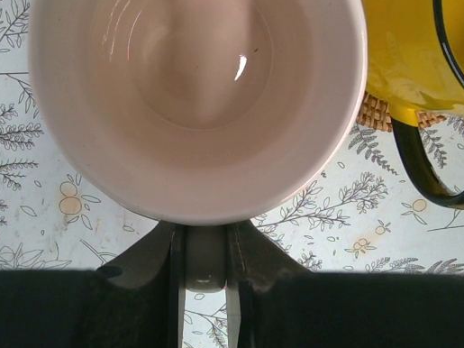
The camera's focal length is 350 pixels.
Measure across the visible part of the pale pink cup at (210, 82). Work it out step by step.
Actual size ≈ 8.5 cm
Opposite edges: (31, 82), (366, 82)
Apparent size = 366 − 31 = 335 px
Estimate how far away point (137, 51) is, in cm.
11.9
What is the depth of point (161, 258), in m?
0.083
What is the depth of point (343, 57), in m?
0.092
